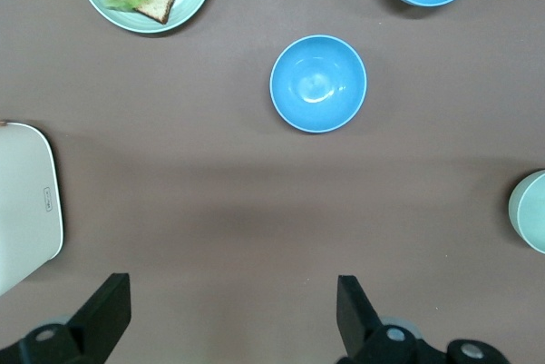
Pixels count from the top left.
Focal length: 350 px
(1) remaining TCP advance to the toaster?
Solution: 11.3 inches
(2) Left/right offset of the toaster with respect to the end effector?
Solution: left: 12.2 inches
